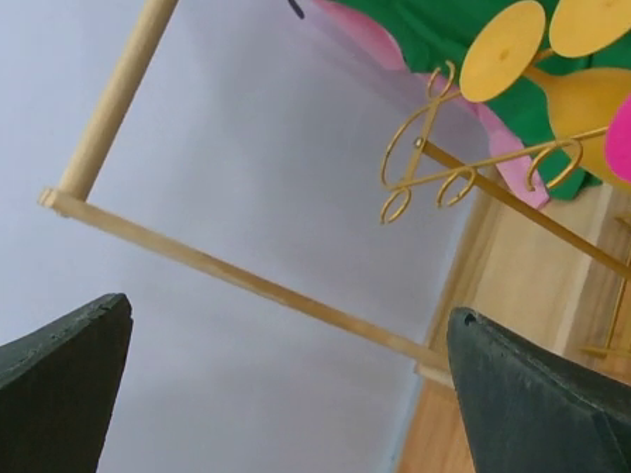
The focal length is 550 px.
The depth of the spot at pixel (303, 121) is 83.4 centimetres.
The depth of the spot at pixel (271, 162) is 80.9 centimetres.
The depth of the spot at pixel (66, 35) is 70.5 centimetres.
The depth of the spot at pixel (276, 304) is 80.0 centimetres.
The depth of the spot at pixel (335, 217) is 84.7 centimetres.
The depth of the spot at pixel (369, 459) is 84.8 centimetres.
